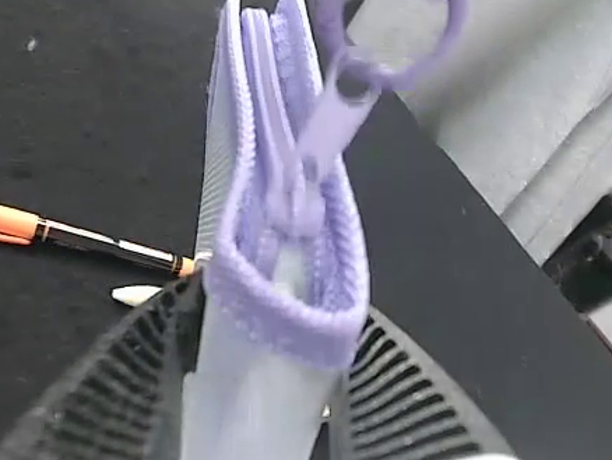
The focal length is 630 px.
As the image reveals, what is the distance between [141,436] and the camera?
9.2 cm

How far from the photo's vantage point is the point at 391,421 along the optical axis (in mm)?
97

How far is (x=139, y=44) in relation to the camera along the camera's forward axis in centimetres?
40.9

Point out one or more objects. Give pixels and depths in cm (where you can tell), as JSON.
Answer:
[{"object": "orange pen", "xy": [52, 231], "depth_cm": 30.2}, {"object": "purple pouch", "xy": [275, 206]}]

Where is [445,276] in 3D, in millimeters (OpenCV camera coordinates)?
(100, 33, 463)

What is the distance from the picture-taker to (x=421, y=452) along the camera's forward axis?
91mm

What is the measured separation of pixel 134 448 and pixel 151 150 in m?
0.296

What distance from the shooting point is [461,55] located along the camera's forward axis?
0.677 m

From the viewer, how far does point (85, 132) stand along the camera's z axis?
1.142 feet

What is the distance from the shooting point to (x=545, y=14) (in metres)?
0.621

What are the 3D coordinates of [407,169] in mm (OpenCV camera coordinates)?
(82, -48, 509)

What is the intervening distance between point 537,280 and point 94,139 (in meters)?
0.370

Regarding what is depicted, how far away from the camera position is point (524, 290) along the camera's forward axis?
0.512 meters

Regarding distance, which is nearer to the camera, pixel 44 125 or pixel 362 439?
pixel 362 439

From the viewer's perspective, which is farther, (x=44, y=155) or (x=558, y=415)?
(x=558, y=415)

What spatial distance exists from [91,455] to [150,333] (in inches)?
1.03

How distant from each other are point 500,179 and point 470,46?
0.145 meters
